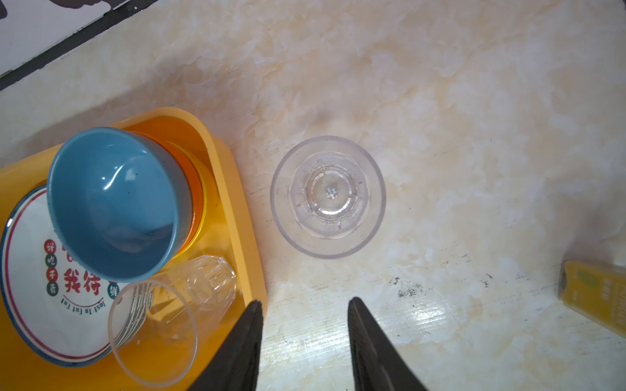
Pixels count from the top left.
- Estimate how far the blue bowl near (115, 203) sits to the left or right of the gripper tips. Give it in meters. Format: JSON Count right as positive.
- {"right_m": -0.178}
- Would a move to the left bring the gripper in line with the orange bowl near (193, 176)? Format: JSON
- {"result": true}
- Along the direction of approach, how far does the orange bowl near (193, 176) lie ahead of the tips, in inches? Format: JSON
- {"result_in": 4.6}
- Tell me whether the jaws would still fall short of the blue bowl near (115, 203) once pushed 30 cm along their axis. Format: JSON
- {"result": false}
